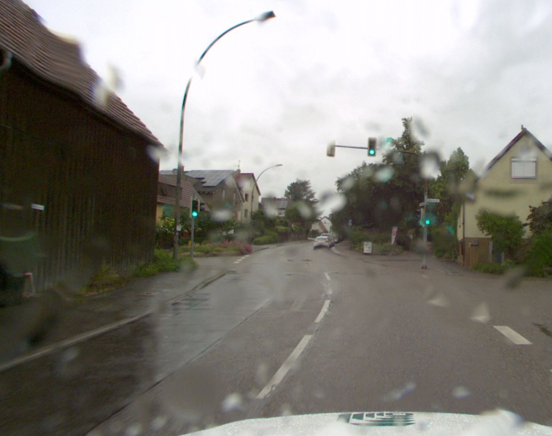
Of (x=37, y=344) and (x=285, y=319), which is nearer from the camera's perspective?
(x=37, y=344)

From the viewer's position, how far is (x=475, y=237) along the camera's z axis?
24.8 m

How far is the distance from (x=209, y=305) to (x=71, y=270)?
458 centimetres

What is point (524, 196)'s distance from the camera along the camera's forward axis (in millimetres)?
24193

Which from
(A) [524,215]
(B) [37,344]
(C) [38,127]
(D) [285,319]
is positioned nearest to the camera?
(B) [37,344]

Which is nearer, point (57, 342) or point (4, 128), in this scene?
point (57, 342)

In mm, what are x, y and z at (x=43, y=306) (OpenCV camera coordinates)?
(-4452, 1771, 10406)

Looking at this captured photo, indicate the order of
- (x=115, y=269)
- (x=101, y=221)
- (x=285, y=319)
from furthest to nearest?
(x=115, y=269), (x=101, y=221), (x=285, y=319)

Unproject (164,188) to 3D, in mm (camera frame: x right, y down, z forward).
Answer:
(-10763, -2978, 51963)

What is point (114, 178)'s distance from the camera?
15962 mm

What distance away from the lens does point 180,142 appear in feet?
64.8

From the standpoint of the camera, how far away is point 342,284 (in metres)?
15.2

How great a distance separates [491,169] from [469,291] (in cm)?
1426

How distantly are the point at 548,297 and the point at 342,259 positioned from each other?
20.6 metres

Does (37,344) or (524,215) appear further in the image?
(524,215)

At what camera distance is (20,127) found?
11640 millimetres

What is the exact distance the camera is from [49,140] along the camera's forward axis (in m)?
12.7

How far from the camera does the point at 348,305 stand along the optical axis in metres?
10.5

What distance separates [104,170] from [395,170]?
103 ft

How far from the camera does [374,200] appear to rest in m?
44.6

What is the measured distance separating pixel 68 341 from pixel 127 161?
10.2 meters

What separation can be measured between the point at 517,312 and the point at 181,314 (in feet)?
23.2

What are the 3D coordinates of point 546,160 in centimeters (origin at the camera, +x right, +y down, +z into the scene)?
(1535, -327, 2406)
